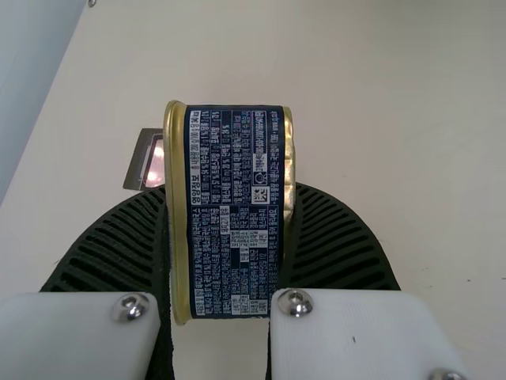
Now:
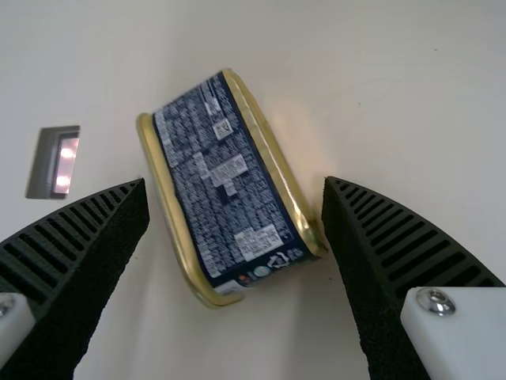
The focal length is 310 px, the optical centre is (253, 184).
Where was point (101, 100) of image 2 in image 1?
hidden
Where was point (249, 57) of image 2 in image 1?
[343, 91]
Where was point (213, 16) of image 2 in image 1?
[310, 52]
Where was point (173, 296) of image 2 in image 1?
hidden
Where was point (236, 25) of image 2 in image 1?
[332, 62]
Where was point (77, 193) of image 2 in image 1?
hidden
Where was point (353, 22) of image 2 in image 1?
[445, 68]
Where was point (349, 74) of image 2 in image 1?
[439, 113]
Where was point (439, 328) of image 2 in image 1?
on the gripper
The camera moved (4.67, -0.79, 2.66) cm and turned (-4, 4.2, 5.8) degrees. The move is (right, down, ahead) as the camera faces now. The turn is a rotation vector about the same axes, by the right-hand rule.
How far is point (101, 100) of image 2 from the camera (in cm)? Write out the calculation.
In image 1: hidden, so can't triangulate
Depth by eye ≈ 24.9 cm
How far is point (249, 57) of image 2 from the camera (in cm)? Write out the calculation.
In image 1: (343, 91)
Lens distortion: small
Corrected for the turn = (343, 91) rotated by (4, -4.2, -5.8) degrees = (310, 61)
Disparity in x = 310 - 249 = 61 px
Pixels from centre = 310 - 253 = 57 px
Depth = (focal length * move right - pixels from centre * move ahead) / disparity = (310 * 4.67 - 57 * 2.66) / 61 = (1447.7 - 151.62) / 61 = 1296.08 / 61 = 21.2 cm
